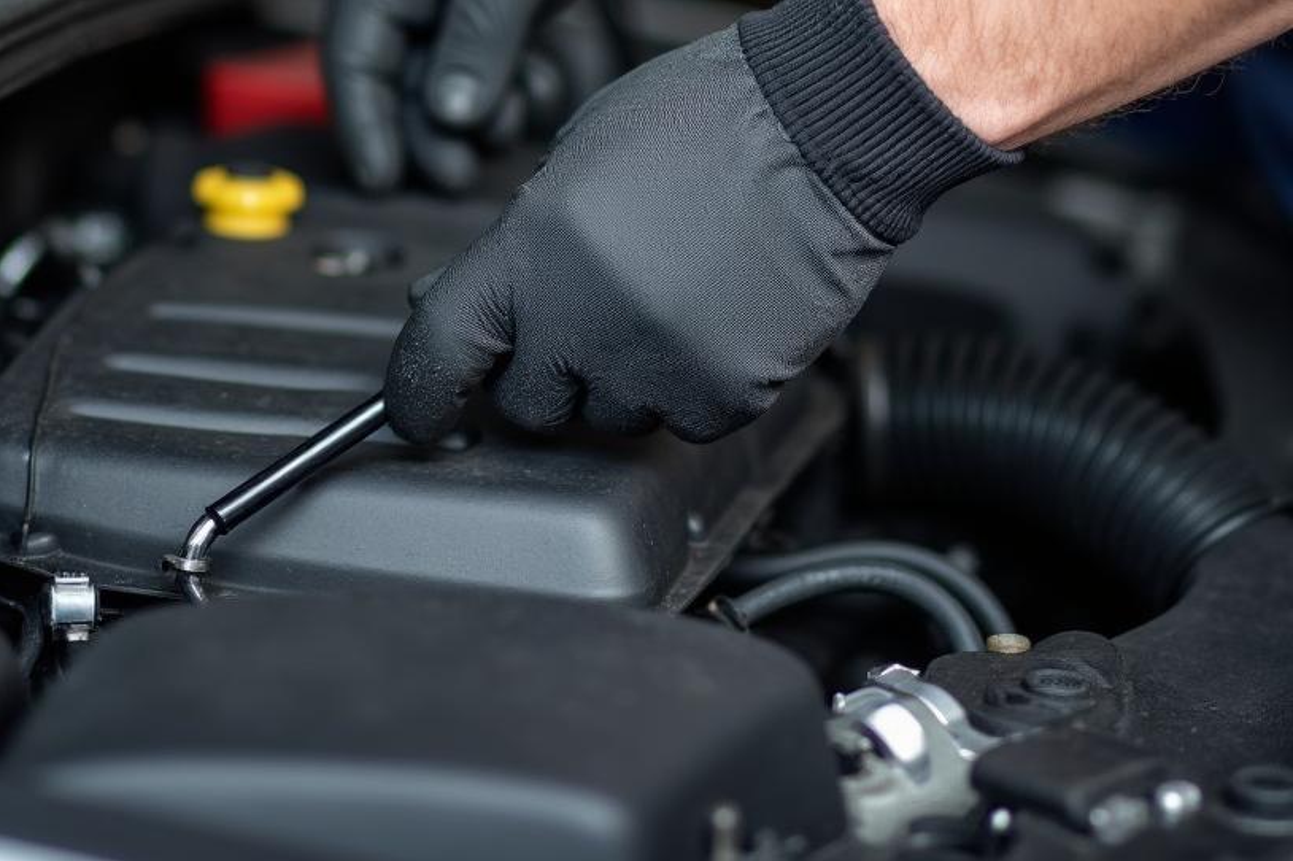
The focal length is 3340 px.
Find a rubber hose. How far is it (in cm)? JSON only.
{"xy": [1050, 455], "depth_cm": 121.5}
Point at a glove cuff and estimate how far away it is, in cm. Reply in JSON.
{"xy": [860, 102], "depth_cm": 105.7}
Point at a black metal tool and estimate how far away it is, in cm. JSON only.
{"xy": [270, 488], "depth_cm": 102.7}
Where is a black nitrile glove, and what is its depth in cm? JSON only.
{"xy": [694, 232], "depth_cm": 106.4}
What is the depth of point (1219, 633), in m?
1.08
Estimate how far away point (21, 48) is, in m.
1.18
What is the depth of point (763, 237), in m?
1.06
